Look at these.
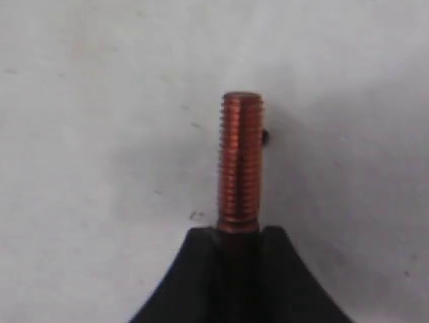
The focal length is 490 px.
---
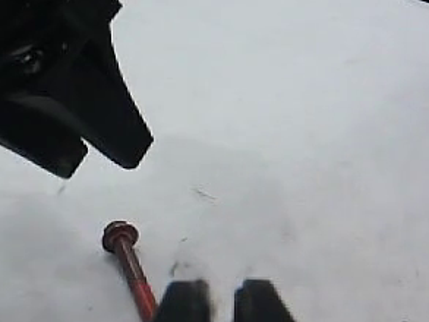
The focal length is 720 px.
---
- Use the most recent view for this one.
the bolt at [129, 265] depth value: 384 mm
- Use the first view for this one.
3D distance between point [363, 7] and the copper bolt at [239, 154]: 45 mm
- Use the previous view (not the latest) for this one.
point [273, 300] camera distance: 82 mm
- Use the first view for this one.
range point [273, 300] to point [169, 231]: 60 mm
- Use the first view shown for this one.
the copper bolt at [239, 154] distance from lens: 100 mm
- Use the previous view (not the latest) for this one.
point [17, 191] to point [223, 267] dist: 68 mm
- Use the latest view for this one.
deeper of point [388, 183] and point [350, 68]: point [350, 68]
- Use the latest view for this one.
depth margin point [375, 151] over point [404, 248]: 78 mm
